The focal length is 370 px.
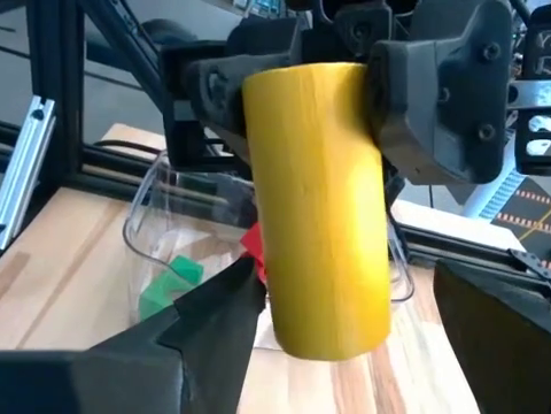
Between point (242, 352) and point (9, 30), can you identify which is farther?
point (9, 30)

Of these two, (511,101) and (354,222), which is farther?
(511,101)

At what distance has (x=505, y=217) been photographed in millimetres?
2473

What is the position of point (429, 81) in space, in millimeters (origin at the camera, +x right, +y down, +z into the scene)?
(37, -30, 87)

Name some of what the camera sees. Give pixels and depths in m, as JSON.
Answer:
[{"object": "yellow cylinder block", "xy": [321, 197], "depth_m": 0.078}]

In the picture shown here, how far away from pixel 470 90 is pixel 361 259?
72 mm

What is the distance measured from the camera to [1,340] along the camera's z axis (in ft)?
1.016

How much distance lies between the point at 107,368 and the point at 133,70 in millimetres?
388

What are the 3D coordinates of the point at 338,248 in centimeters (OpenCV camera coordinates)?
(1.3, 0.9, 7.9)

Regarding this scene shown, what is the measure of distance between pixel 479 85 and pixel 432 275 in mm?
472

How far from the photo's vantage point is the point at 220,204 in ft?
1.576

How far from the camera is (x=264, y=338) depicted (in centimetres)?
37.1

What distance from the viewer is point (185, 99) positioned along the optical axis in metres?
0.176

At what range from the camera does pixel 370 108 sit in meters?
0.078

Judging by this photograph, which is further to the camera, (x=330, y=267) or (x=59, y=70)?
(x=59, y=70)

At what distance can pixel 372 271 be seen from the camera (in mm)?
82

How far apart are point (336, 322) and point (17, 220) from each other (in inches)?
15.88

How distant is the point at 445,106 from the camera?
0.379 ft
